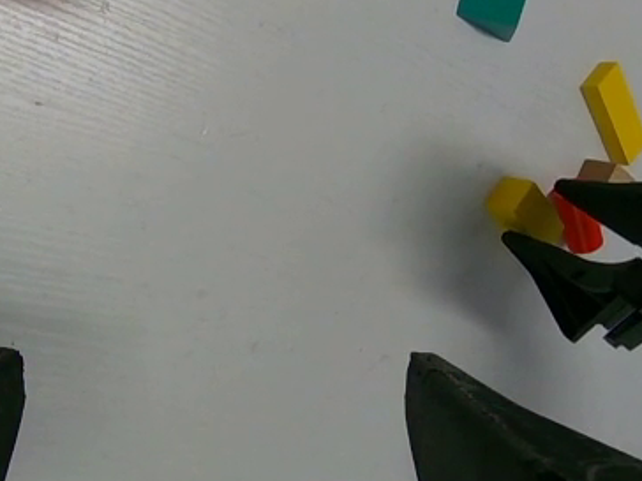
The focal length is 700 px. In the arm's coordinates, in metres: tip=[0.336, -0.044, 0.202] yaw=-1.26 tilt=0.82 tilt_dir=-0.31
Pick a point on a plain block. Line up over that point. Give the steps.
Plain block: pixel (492, 0)
Where the gripper would land: (3, 236)
Error right in the picture ≈ 0.275 m
Error up in the picture ≈ 0.114 m
Picture right, in the arm's axes = (cos(yaw), sin(yaw)) = (cos(-1.26), sin(-1.26)) = (0.306, -0.952)
Picture up, in the arm's axes = (-sin(yaw), cos(yaw)) = (0.952, 0.306)
Move = error right × picture right + error up × picture up = 0.275 × (0.306, -0.952) + 0.114 × (0.952, 0.306) = (0.193, -0.227) m
Goal = tip + move = (0.336, -0.044) + (0.193, -0.227) = (0.529, -0.271) m
Distance to move = √(0.193² + (-0.227)²) = 0.298 m
Lined up before moving (within 0.02 m)? 0.298 ≥ 0.02, so no
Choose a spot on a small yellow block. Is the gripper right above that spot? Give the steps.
Small yellow block: pixel (607, 96)
Where the gripper would land: (3, 236)
Error right in the picture ≈ 0.397 m
Error up in the picture ≈ 0.064 m
Picture right, in the arm's axes = (cos(yaw), sin(yaw)) = (cos(-1.26), sin(-1.26)) = (0.306, -0.952)
Picture up, in the arm's axes = (-sin(yaw), cos(yaw)) = (0.952, 0.306)
Move = error right × picture right + error up × picture up = 0.397 × (0.306, -0.952) + 0.064 × (0.952, 0.306) = (0.182, -0.358) m
Goal = tip + move = (0.336, -0.044) + (0.182, -0.358) = (0.518, -0.402) m
Distance to move = √(0.182² + (-0.358)²) = 0.402 m
Lined up (within 0.02 m)? 0.402 ≥ 0.02, so no
